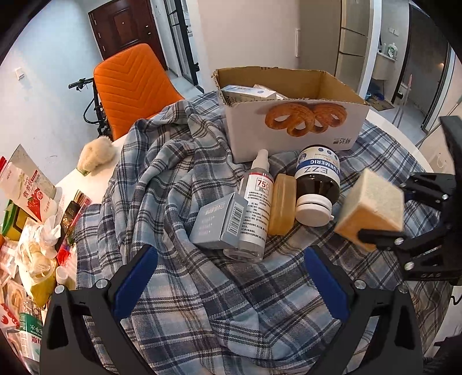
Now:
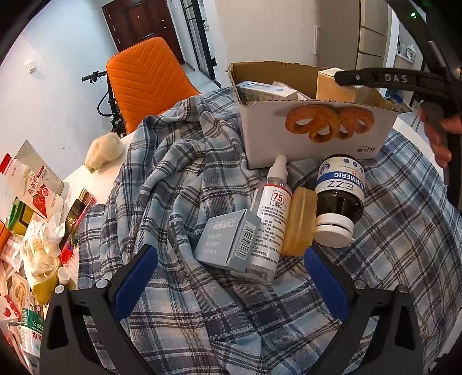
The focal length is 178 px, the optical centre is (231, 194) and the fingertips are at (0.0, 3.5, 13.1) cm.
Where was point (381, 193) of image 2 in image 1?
[358, 179]
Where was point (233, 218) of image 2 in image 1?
[223, 201]
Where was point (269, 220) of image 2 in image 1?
[255, 202]
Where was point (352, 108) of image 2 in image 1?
[325, 104]
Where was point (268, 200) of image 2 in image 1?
[252, 186]
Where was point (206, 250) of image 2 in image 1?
[200, 233]
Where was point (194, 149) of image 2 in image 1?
[184, 148]
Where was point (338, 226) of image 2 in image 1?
[317, 204]
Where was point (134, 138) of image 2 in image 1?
[127, 140]
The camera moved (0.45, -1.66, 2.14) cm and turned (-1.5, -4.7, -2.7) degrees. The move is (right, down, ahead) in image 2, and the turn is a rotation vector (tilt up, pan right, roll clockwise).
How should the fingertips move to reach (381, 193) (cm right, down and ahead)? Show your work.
In image 1: (358, 179)
Lens distortion: too large to triangulate
Depth ≈ 16.8 cm
Right of the camera ≈ 19.5 cm
Down from the camera ≈ -0.2 cm
From the fingertips = (right, down, depth) − fingertips = (19.5, -0.2, 16.8) − (0.0, 3.5, 13.1) = (19.5, -3.7, 3.7) cm
If I closed now, would that point be between the fingertips? no
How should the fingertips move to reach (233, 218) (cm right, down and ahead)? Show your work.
In image 1: (223, 201)
Lens distortion: small
With the camera's turn undone = (223, 201) rotated by (1.5, 4.7, 2.7) degrees = (237, 196)
Disparity in y = 196 − 218 = -22 px
Pixels from centre = 196 − 194 = 2 px
Depth = (focal length × move down − pixels from centre × move ahead) / disparity = (178 × (-1.66) − 2 × 2.14) / (-22) = (-295.48 − 4.28) / (-22) = -299.76 / (-22) = 13.6 cm
Right of the camera = (x − centre x) × depth / focal length = (233 − 231) × 13.6 / 178 = 0.2 cm
Down from the camera = (y − centre y) × depth / focal length = (218 − 194) × 13.6 / 178 = 1.8 cm
From the fingertips = (right, down, depth) − fingertips = (0.2, 1.8, 13.6) − (0.0, 3.5, 13.1) = (0.2, -1.7, 0.5) cm
If I closed now, would that point be between the fingertips? maybe
